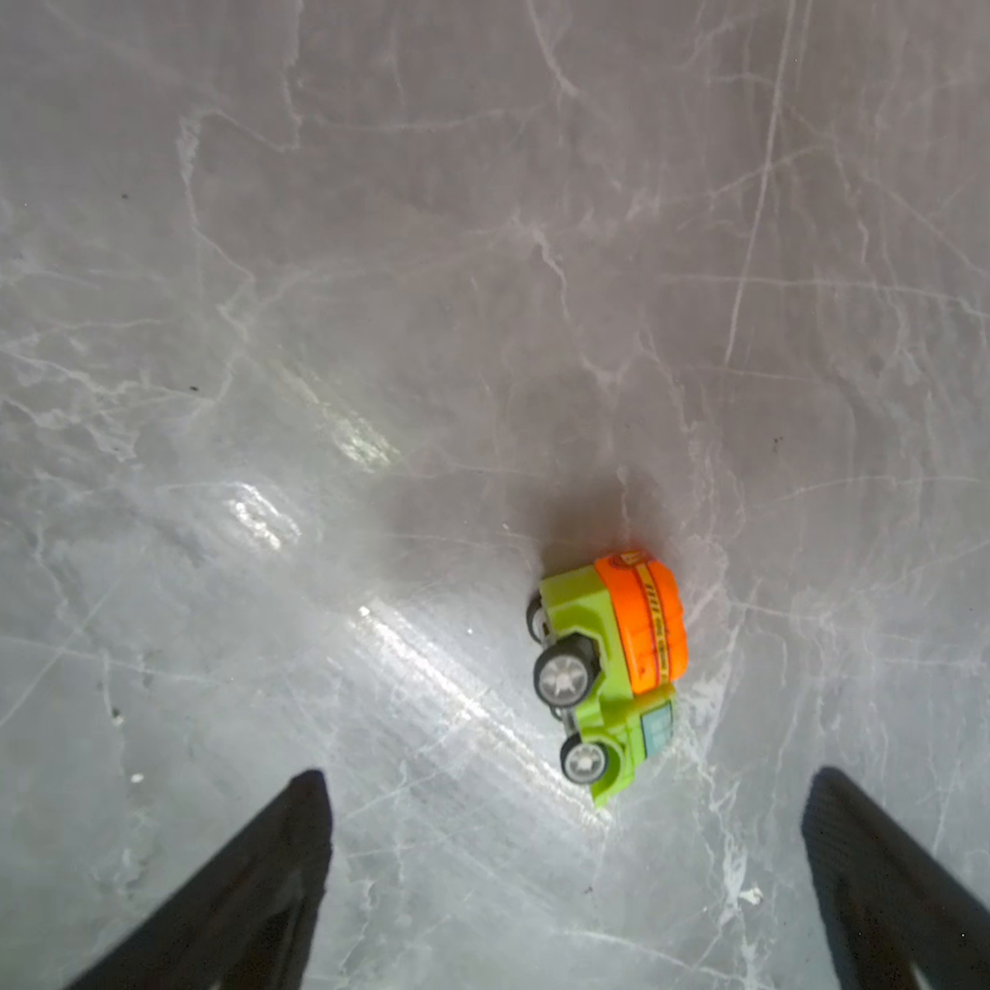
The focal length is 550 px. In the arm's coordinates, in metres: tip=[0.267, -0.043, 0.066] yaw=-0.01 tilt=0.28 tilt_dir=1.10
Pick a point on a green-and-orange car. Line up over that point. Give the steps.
Green-and-orange car: at (605, 627)
Going straight down, the gripper lands at: (550, 702)
Offset right in the image: about 0.013 m
Offset up in the image: about 0.013 m
Image right, in the arm's axes = (cos(yaw), sin(yaw)) = (cos(-0.01), sin(-0.01)) = (1.000, -0.010)
Image up, in the arm's axes = (-sin(yaw), cos(yaw)) = (0.010, 1.000)
Move = offset right * image right + offset up * image up = 0.013 * (1.000, -0.010) + 0.013 * (0.010, 1.000) = (0.013, 0.013) m
Goal = tip + move = (0.267, -0.043) + (0.013, 0.013) = (0.280, -0.030) m
Length of the move = sqrt(0.013^2 + 0.013^2) = 0.018 m
Lined up already (within 0.02 m)? 0.018 < 0.02, so yes
